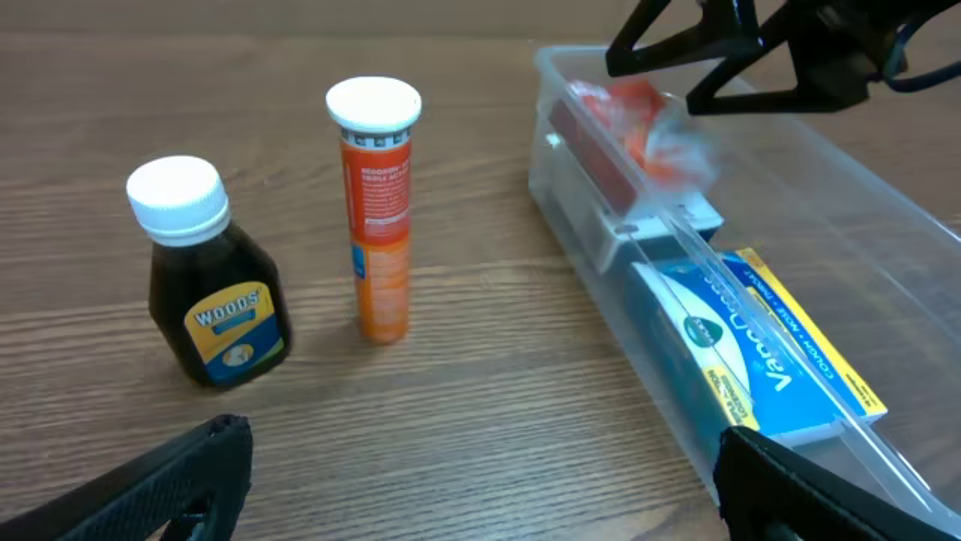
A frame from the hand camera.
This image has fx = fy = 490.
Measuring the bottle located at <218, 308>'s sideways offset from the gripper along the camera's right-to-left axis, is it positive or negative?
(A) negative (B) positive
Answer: B
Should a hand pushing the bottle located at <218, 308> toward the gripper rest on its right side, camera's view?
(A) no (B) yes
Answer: A
